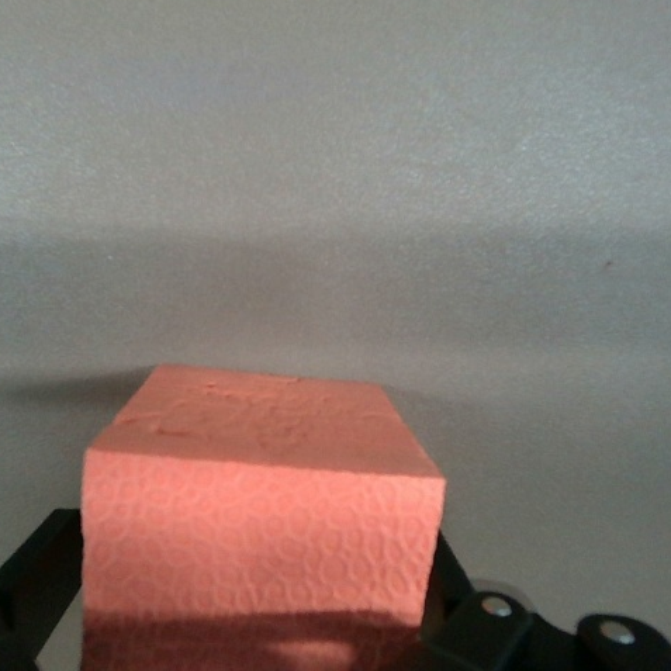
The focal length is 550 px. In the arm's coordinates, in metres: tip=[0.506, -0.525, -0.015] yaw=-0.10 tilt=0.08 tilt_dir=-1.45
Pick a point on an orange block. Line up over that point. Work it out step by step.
Orange block: pixel (262, 518)
Spot straight below the gripper: (244, 545)
Gap right in the picture ≈ 0.007 m
Gap up in the picture ≈ 0.045 m
Picture right, in the arm's axes = (cos(yaw), sin(yaw)) = (cos(-0.10), sin(-0.10)) = (0.995, -0.100)
Picture up, in the arm's axes = (-sin(yaw), cos(yaw)) = (0.100, 0.995)
Move = gap right × picture right + gap up × picture up = 0.007 × (0.995, -0.100) + 0.045 × (0.100, 0.995) = (0.011, 0.044) m
Target = tip + move = (0.506, -0.525) + (0.011, 0.044) = (0.517, -0.481) m
Distance to move = √(0.011² + 0.044²) = 0.045 m
Lined up already (within 0.02 m)? 0.045 ≥ 0.02, so no
